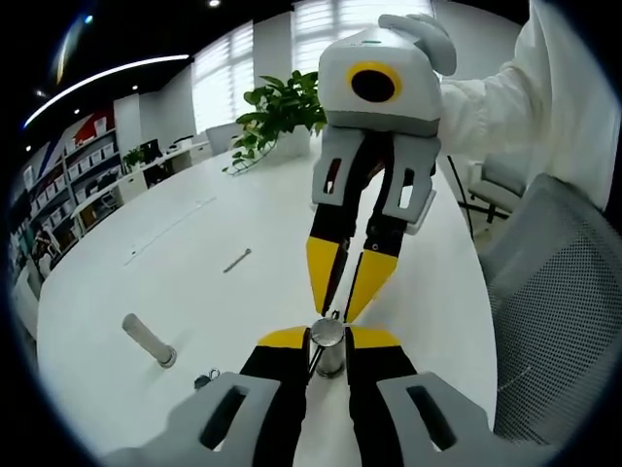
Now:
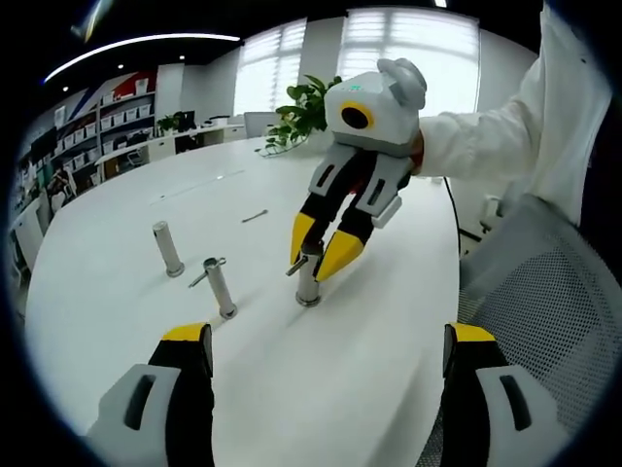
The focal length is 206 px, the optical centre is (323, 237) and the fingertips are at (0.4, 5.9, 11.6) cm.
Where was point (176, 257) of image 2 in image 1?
[162, 345]
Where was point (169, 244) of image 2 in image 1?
[147, 336]
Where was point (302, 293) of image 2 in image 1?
[322, 366]
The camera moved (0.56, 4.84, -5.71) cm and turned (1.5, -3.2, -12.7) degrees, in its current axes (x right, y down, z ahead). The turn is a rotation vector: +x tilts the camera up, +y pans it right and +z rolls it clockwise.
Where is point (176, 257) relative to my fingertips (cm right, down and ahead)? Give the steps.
Same point in image 1: (162, 345)
Lens distortion: too large to triangulate
Estimated depth ≈ 19.5 cm
Right of the camera ≈ -17.3 cm
Down from the camera ≈ 2.4 cm
From the fingertips = (right, down, depth) − fingertips = (-17.3, 2.4, 19.5) − (0.4, 5.9, 11.6) = (-17.7, -3.5, 7.9) cm
Between the fingers? no
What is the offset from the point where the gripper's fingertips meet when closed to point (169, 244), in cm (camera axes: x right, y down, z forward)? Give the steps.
Same point in image 1: (147, 336)
Lens distortion: too large to triangulate
Estimated depth ≈ 18.1 cm
Right of the camera ≈ -17.2 cm
Down from the camera ≈ 0.8 cm
From the fingertips = (right, down, depth) − fingertips = (-17.2, 0.8, 18.1) − (0.4, 5.9, 11.6) = (-17.6, -5.1, 6.5) cm
Between the fingers? no
